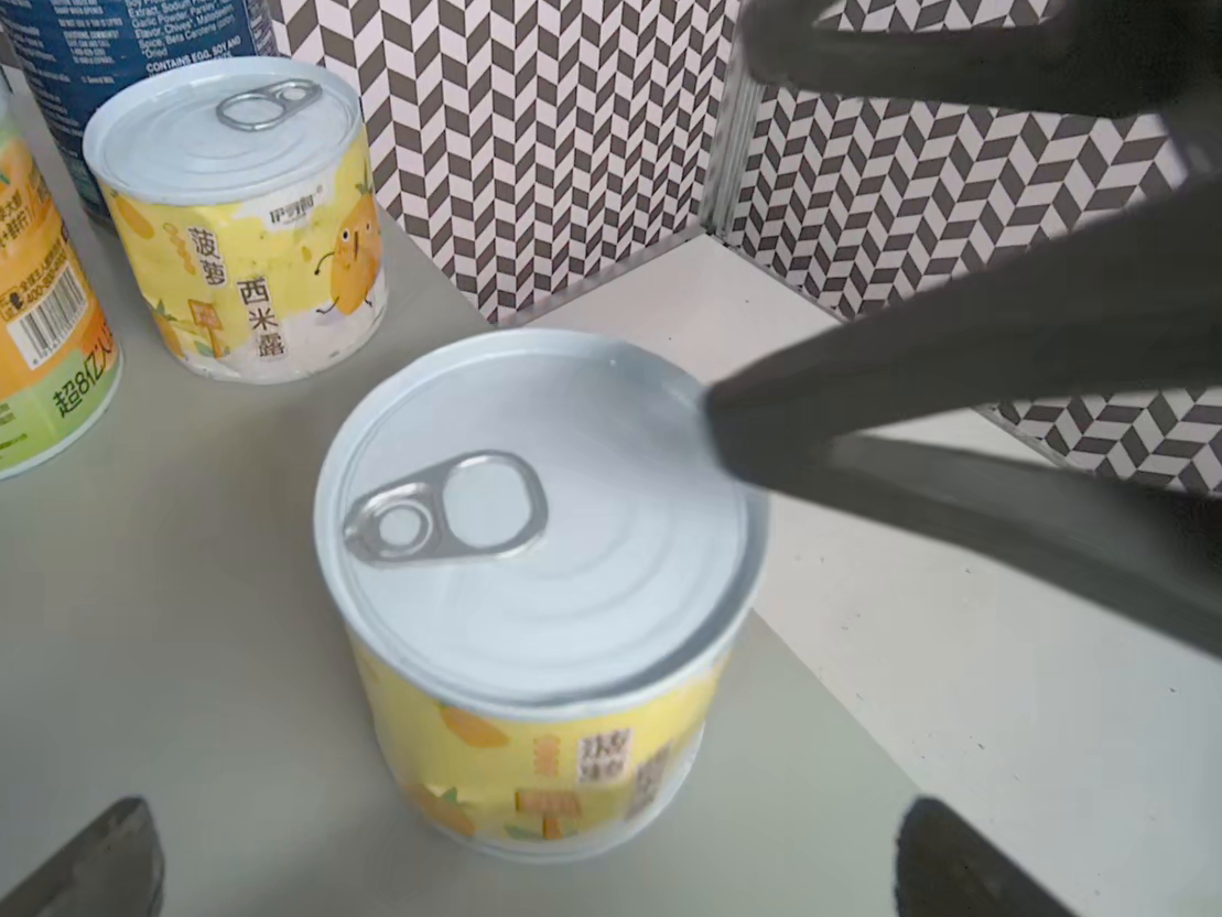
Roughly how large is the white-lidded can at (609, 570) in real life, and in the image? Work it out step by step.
Actual size ≈ 6.8 cm
Opposite edges: (356, 654), (766, 518)
Size in the image = √((766 − 356)² + (654 − 518)²) = 432 px
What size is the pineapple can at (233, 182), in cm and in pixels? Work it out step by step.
Actual size ≈ 9.6 cm
Opposite edges: (209, 62), (273, 382)
Size in the image = √((273 − 209)² + (382 − 62)²) = 326 px
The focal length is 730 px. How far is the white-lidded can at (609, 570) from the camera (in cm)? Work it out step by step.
Depth = focal length × actual size ÷ size in the image = 730 × 6.8 ÷ 432 = 11.5 cm
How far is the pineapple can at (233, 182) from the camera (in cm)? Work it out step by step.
Depth = focal length × actual size ÷ size in the image = 730 × 9.6 ÷ 326 = 21.5 cm
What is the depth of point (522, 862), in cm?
14.4
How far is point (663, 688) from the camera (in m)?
0.10
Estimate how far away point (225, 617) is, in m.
0.18
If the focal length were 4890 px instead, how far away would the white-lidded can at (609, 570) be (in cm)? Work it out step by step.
Depth = focal length × actual size ÷ size in the image = 4890 × 6.8 ÷ 432 = 77.0 cm
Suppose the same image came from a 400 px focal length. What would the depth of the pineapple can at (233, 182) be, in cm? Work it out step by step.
Depth = focal length × actual size ÷ size in the image = 400 × 9.6 ÷ 326 = 11.8 cm
